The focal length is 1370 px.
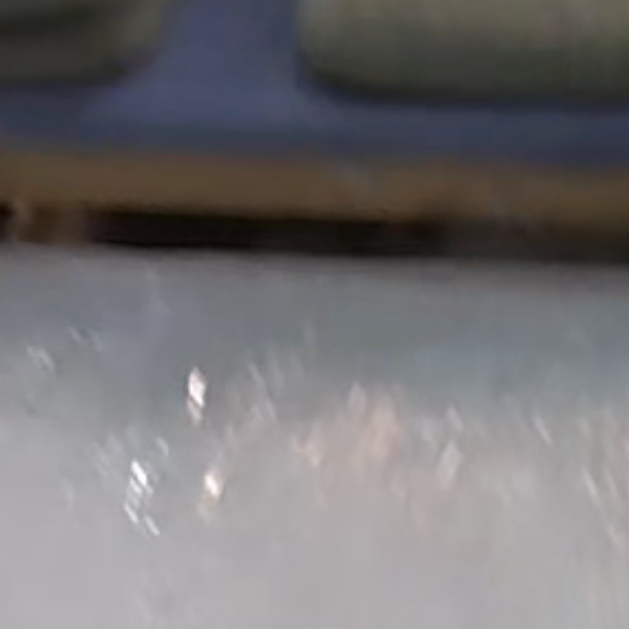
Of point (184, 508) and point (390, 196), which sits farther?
point (390, 196)

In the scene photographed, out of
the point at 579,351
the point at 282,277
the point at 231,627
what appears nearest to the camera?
the point at 231,627

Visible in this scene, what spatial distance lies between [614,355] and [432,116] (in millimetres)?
242

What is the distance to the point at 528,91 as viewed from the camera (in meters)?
1.070

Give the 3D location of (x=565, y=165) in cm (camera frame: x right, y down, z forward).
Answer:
(20.1, -11.9, 108.2)

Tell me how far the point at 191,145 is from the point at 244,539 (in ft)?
1.127

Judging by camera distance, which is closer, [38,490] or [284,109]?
[38,490]

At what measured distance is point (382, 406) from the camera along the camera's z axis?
1.044 meters

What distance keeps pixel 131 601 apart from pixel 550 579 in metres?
0.276

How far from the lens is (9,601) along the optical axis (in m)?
0.917

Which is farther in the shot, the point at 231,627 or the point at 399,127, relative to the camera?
the point at 399,127

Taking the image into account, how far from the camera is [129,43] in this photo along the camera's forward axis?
1110mm

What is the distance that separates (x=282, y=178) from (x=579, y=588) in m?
0.463

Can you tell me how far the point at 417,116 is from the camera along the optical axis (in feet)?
3.617

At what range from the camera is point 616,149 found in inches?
42.19

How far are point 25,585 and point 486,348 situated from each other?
386 millimetres

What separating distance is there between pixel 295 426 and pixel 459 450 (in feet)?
0.415

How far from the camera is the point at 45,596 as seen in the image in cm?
92.1

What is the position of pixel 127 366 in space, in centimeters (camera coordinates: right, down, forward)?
(-14.4, 4.0, 108.4)

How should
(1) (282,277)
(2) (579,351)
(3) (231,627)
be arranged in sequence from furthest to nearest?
(1) (282,277) > (2) (579,351) > (3) (231,627)

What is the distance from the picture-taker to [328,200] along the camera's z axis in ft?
3.880

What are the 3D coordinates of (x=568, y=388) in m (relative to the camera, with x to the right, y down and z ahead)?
(0.192, 0.056, 1.026)

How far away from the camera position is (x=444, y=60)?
3.570 feet
